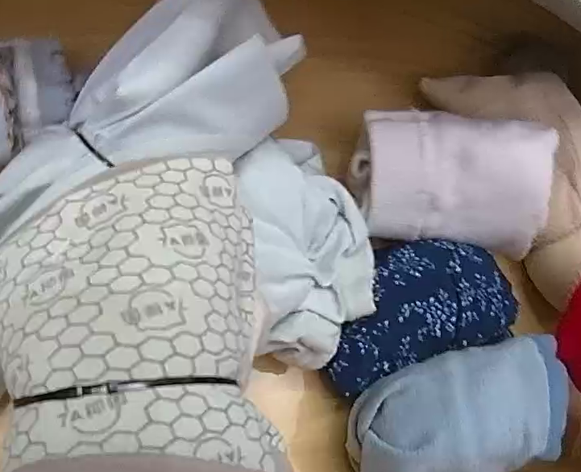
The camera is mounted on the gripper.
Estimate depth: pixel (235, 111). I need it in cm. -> Around 15.4cm.
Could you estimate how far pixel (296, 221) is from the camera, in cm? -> Around 17.6cm.
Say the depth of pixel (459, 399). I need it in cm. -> Around 17.0cm.
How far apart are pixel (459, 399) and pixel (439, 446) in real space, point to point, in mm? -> Around 19mm.
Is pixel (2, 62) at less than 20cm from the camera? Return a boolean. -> True
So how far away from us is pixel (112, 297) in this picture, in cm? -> Around 8.5cm.
